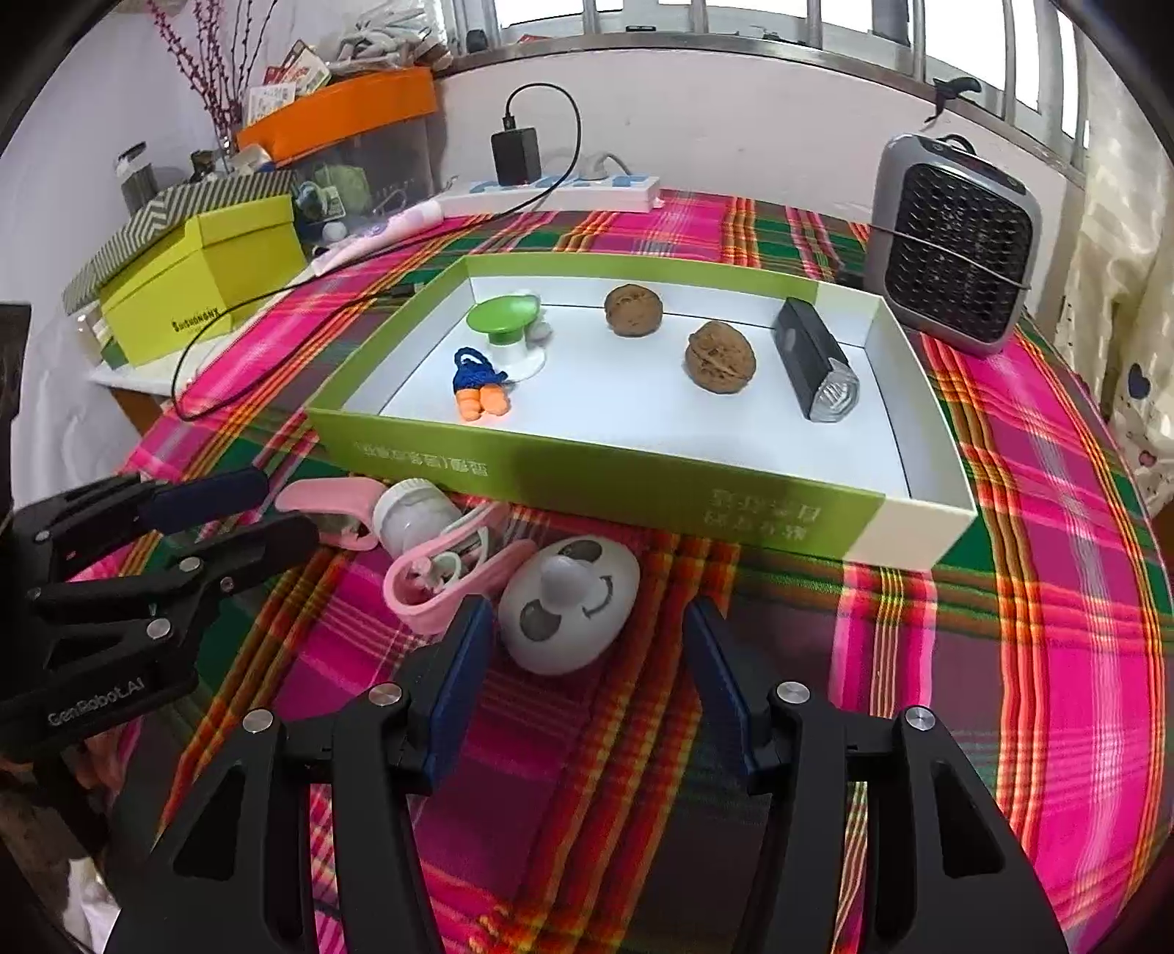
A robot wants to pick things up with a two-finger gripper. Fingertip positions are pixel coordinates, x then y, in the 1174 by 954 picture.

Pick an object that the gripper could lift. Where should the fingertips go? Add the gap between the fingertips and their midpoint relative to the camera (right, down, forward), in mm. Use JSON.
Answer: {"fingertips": [[647, 348], [788, 416]], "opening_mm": 73, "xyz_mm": [56, -49, 186]}

